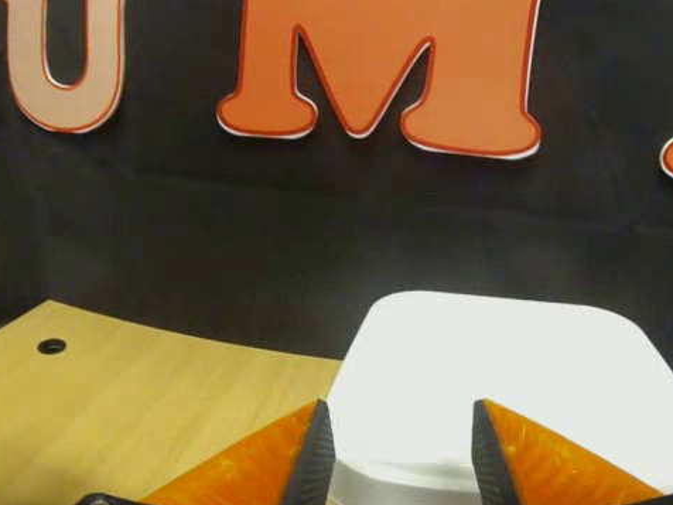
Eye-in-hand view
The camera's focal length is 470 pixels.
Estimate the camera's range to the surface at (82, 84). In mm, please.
508
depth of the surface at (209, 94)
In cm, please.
48.5
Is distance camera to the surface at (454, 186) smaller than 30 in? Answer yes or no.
Yes.
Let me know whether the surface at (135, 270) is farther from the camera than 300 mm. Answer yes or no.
Yes.
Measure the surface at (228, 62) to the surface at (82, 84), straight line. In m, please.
0.234
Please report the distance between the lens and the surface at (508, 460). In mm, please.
112
